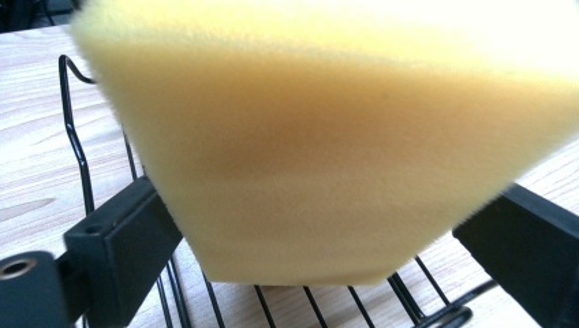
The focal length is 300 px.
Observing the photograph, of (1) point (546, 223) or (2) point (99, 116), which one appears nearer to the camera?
(1) point (546, 223)

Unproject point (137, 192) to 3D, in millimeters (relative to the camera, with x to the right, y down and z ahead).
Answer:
(-39, 7, 76)

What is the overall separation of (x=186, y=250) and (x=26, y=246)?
0.271ft

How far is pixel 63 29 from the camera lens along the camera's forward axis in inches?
9.99

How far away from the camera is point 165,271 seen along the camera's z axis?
153mm

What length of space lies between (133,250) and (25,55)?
261mm

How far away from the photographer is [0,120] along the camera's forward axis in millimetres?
197

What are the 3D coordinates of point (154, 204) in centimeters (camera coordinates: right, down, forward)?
(-3.5, 1.0, 7.6)

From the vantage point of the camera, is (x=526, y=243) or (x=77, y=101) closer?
(x=526, y=243)

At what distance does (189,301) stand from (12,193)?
0.405 ft

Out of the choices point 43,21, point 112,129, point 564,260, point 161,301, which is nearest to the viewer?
point 564,260

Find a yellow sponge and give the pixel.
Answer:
(328, 137)

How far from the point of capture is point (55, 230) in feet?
0.526

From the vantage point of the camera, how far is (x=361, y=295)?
0.507 ft

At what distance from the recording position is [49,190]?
0.173 metres

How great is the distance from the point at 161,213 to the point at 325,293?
0.106 meters

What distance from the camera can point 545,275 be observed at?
2.59 inches

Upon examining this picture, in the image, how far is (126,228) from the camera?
65 mm
